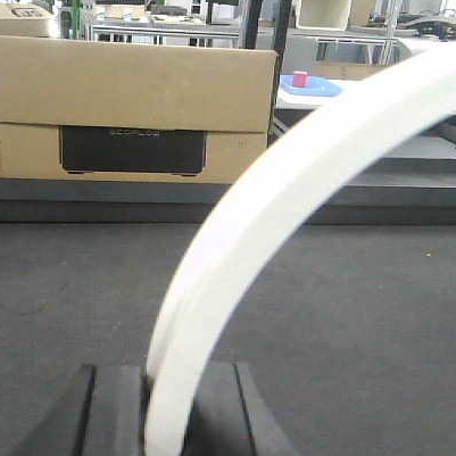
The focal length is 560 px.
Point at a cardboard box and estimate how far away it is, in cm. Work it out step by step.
Position in the image: (81, 112)
Opposite edges: (122, 180), (129, 44)
Span in the image = sqrt((129 - 122)^2 + (180 - 44)^2) = 136 px
Physical span: about 21.4 cm
Distance = focal length * physical span / span in the image = 560 * 21.4 / 136 = 88.1 cm
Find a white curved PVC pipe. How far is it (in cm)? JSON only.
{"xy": [379, 113], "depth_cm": 8.1}
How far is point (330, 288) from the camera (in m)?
0.806
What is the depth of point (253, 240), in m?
0.083
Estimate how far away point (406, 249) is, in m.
0.933
